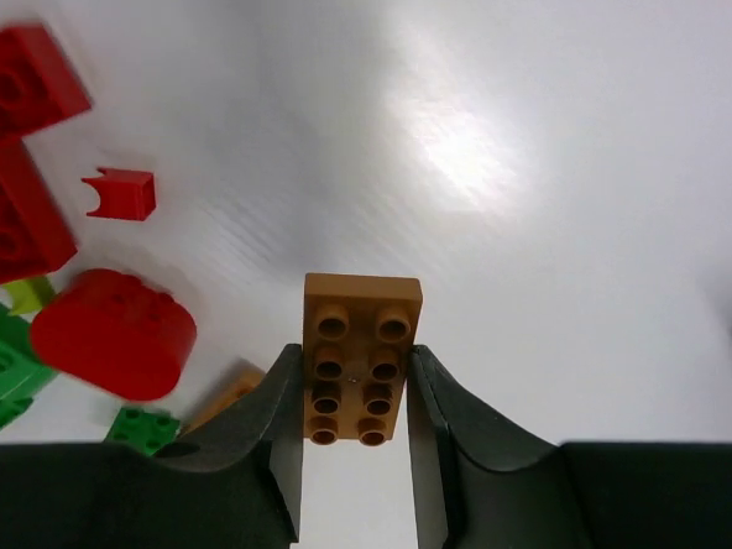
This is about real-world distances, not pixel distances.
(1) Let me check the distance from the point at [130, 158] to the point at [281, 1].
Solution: 8.9 cm
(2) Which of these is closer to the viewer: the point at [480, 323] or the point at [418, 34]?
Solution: the point at [418, 34]
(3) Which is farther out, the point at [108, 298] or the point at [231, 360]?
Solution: the point at [231, 360]
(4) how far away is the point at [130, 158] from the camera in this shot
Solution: 20.4 cm
